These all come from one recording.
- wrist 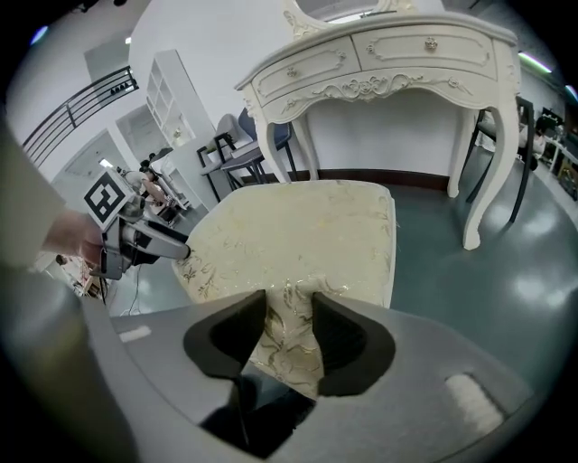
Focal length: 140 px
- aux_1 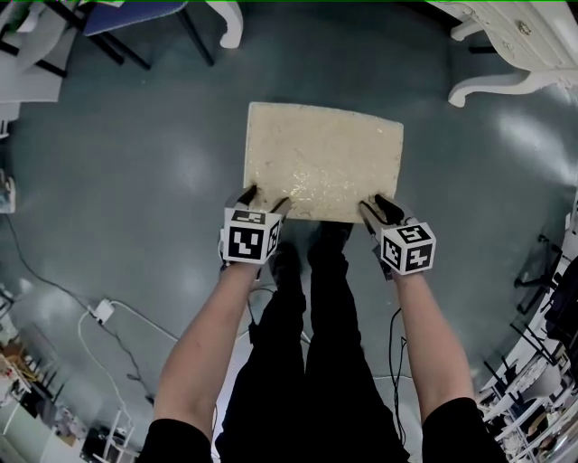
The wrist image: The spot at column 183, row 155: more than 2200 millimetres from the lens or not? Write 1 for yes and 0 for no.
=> 0
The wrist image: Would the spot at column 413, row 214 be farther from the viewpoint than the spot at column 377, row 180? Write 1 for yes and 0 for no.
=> 0
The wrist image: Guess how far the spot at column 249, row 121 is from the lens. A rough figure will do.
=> 832 millimetres
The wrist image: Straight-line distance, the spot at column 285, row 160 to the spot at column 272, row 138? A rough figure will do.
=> 536 millimetres
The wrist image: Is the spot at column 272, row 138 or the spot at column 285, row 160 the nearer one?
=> the spot at column 272, row 138
